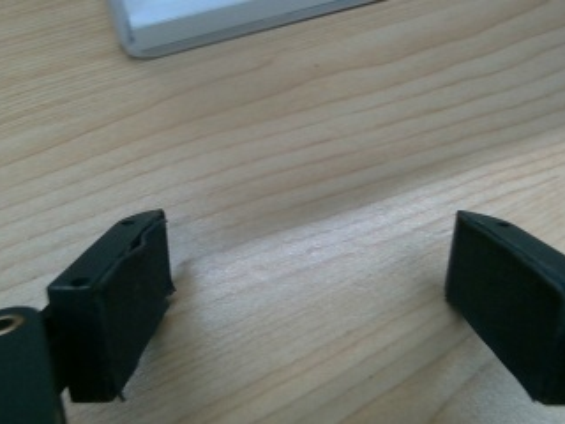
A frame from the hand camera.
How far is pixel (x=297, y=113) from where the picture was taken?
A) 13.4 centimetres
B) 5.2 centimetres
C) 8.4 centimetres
A
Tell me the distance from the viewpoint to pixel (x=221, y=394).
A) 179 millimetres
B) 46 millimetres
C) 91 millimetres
C
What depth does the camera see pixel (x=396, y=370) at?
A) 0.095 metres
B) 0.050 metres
A
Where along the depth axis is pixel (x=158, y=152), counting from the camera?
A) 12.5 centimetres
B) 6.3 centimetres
A
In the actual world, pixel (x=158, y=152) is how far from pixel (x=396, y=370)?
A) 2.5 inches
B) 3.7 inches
B
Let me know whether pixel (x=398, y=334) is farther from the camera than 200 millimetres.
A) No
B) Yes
A
